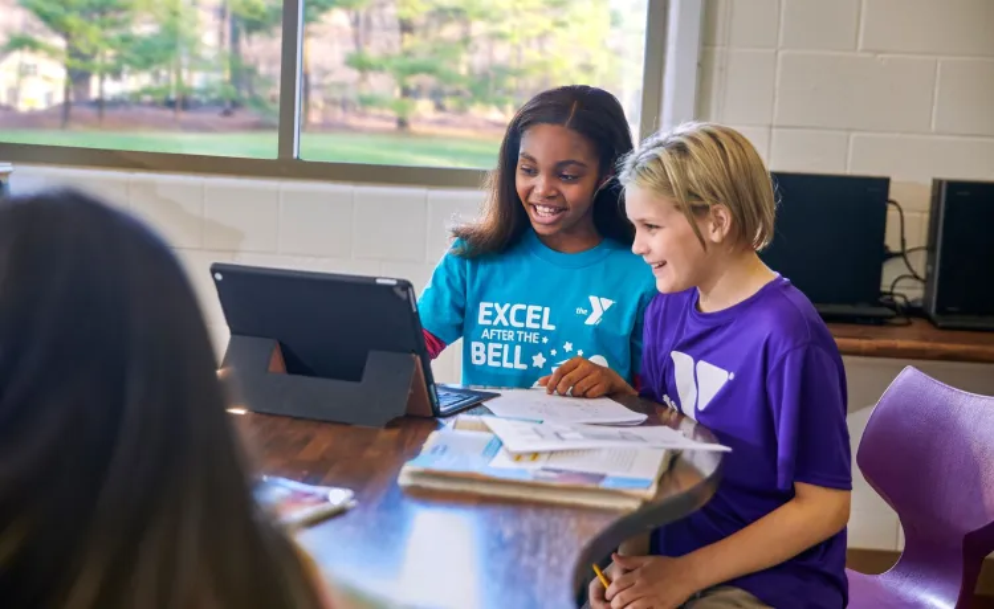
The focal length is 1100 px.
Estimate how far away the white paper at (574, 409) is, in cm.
165.6
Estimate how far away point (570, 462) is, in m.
1.373
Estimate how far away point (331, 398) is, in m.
1.597
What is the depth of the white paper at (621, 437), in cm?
146.8
